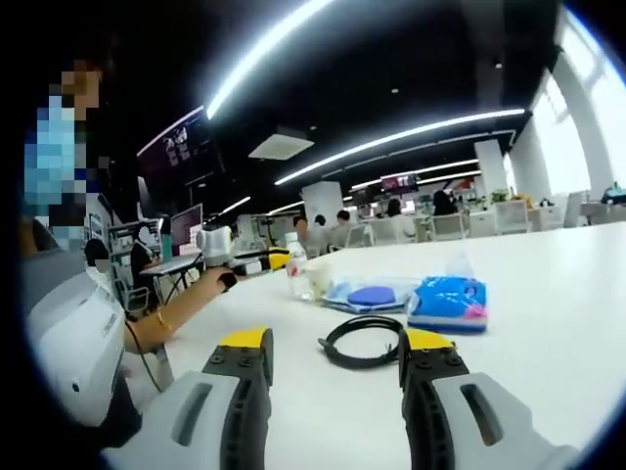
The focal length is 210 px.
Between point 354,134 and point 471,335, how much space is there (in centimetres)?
465.7

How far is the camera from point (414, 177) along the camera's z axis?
3638 mm

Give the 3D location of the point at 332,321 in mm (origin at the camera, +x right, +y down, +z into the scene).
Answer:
(1, 163, 378)

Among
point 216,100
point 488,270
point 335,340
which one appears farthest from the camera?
point 216,100

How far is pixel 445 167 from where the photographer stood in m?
4.84

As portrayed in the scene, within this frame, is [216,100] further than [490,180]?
No

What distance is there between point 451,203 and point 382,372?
2.96 metres

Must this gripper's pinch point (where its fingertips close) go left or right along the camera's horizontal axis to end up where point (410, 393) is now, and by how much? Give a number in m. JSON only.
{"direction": "right", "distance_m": 0.019}

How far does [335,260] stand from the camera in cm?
104.5

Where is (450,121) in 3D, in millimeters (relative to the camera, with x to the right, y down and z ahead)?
(2443, -2375, 3279)

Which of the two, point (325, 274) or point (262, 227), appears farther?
point (262, 227)

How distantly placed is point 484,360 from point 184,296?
526mm

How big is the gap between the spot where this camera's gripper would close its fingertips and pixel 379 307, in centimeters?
27.4

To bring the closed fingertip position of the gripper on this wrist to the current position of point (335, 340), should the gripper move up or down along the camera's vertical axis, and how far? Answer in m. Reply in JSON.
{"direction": "down", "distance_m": 0.108}

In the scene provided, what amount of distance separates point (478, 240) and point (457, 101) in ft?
11.77

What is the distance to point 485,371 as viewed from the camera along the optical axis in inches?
5.75

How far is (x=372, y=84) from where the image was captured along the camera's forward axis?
243.8 centimetres

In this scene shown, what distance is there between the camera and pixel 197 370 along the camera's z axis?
8.85 inches

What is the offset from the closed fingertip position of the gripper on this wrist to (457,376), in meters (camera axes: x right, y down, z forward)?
(0.036, -0.003, -0.073)

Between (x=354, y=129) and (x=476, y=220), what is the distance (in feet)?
9.84

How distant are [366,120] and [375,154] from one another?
147.1cm

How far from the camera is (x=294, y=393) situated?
7.53 inches

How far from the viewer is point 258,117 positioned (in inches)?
112.98

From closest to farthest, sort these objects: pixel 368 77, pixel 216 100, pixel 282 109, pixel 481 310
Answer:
pixel 481 310
pixel 216 100
pixel 368 77
pixel 282 109

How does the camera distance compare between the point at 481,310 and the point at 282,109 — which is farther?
the point at 282,109

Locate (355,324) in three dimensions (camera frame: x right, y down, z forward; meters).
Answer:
(0.041, 0.151, 0.335)

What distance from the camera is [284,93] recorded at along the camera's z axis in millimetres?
2412
